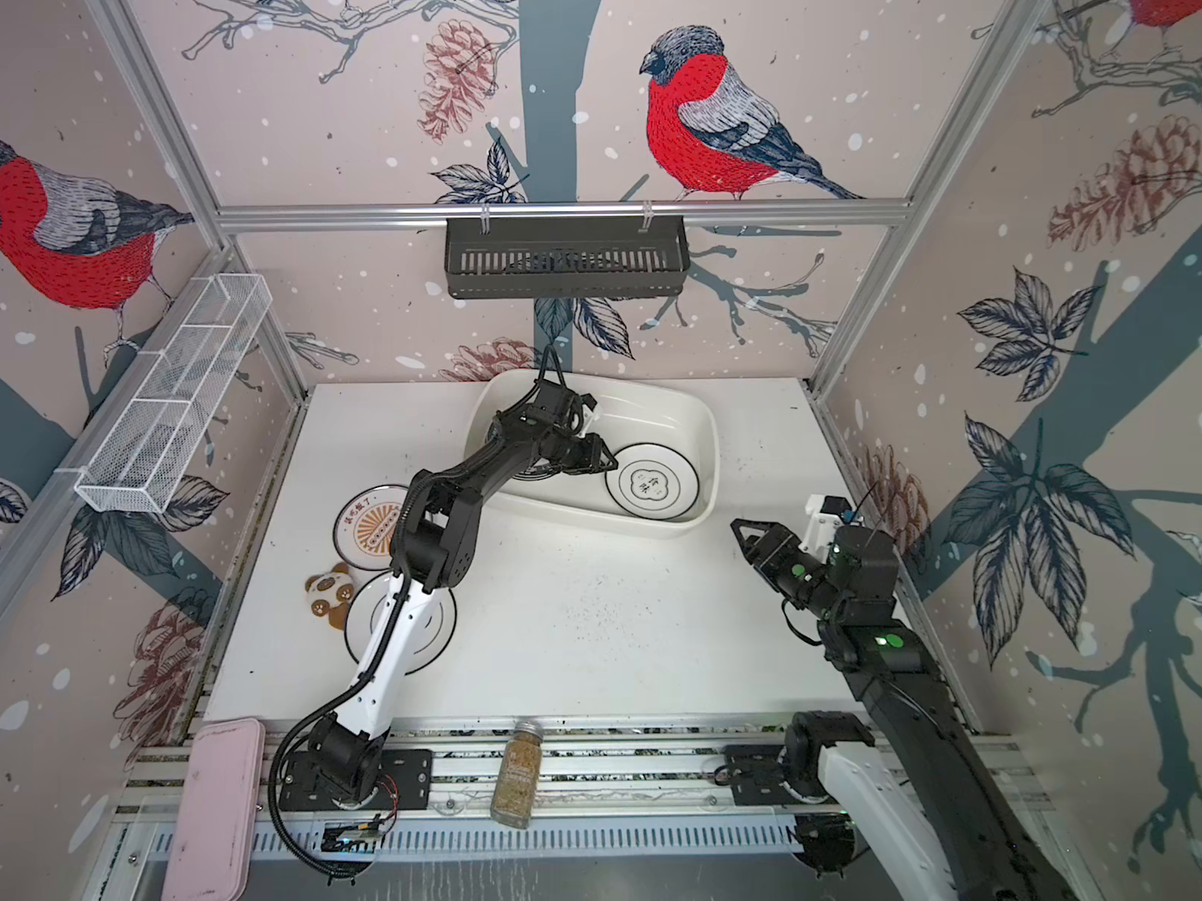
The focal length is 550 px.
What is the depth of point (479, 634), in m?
0.889
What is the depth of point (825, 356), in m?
1.219
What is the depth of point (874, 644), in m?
0.563
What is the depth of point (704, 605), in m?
0.909
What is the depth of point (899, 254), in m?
0.987
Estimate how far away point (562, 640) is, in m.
0.878
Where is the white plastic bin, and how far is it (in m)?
(626, 406), 1.148 m
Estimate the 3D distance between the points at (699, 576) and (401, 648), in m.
0.547
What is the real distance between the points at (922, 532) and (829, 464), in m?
0.205
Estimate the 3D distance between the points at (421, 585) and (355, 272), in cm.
67.0
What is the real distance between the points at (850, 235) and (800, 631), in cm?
72.4
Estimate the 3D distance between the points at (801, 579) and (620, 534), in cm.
35.8
